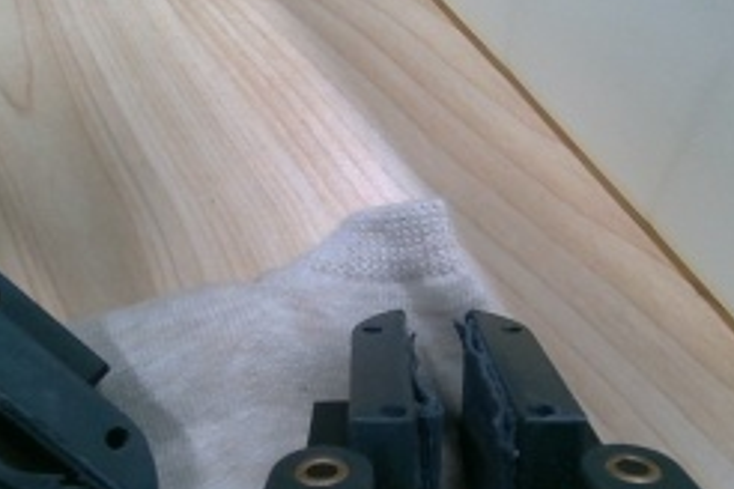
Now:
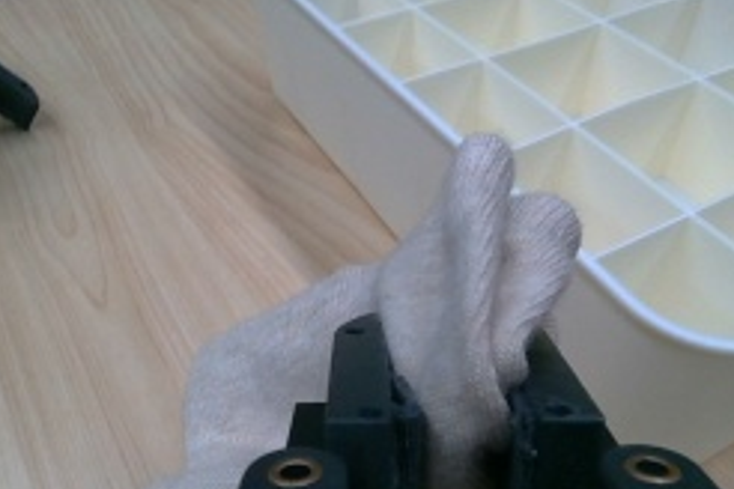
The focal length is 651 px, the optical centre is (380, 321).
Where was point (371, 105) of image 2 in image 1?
out of view
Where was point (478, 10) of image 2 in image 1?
out of view
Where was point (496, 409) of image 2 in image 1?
moved
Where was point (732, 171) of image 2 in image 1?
out of view
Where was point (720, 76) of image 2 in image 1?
out of view
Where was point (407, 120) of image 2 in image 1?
out of view
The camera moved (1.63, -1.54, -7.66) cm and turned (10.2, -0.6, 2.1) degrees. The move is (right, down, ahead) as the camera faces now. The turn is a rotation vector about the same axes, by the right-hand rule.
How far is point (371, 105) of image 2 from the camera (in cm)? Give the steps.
Match in image 1: out of view, so can't triangulate
Estimated depth ≈ 22.7 cm
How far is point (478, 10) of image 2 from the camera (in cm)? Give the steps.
Match in image 1: out of view, so can't triangulate
Estimated depth ≈ 32.0 cm
